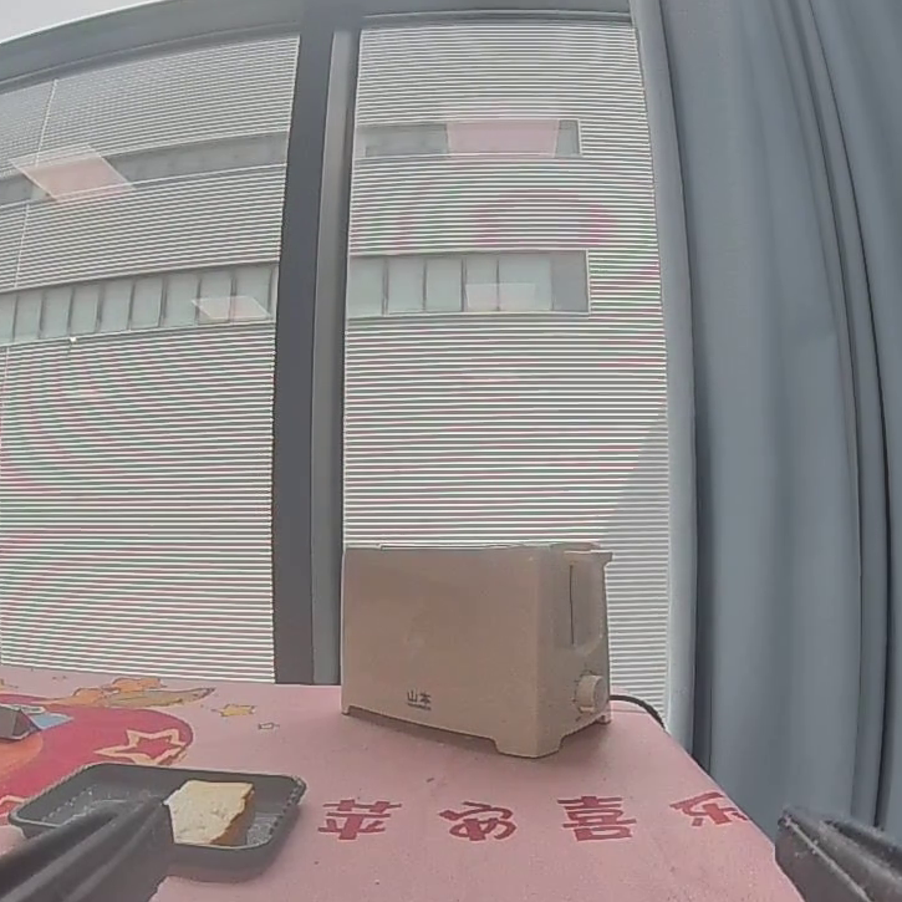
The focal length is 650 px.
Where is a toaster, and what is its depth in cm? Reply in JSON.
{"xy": [492, 646], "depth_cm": 49.0}
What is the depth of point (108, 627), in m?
1.055
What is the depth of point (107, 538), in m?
1.061
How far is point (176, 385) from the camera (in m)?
1.067
